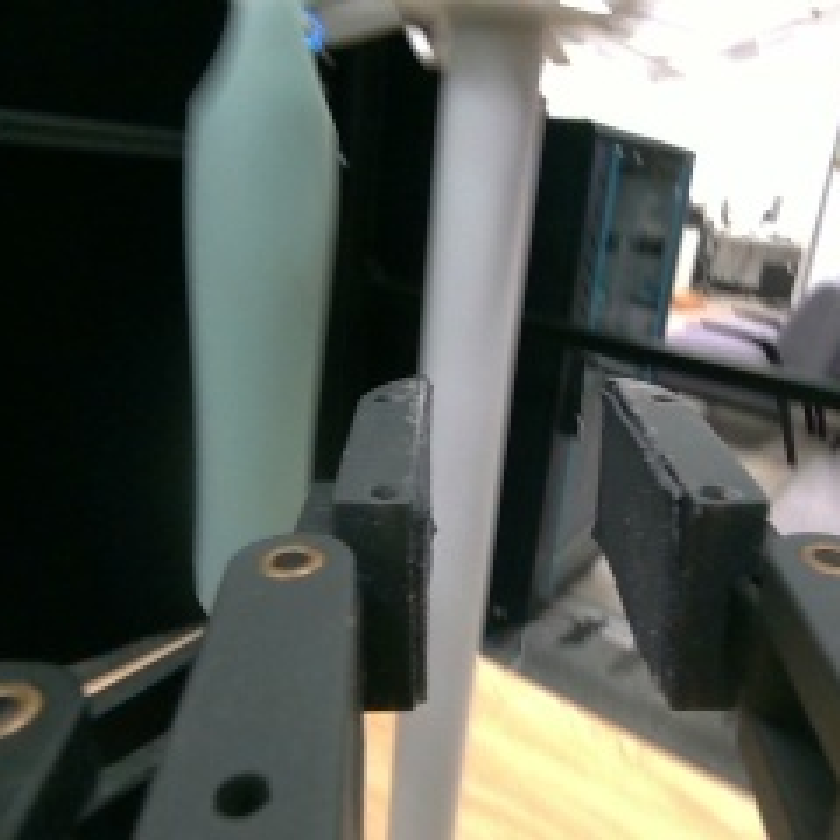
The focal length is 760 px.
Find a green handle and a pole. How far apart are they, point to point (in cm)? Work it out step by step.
Green handle: at (260, 316), depth ≈ 13.3 cm
Pole: at (477, 211), depth ≈ 14.5 cm
Difference across the image ≈ 4.4 cm
Depth difference = 14.5 - 13.3 = 1.2 cm
Total distance = √(difference across the image² + depth difference²) = √(4.4² + 1.2²) = 4.6 cm
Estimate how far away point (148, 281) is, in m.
1.206
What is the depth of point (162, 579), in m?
1.407
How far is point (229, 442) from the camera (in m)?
0.142
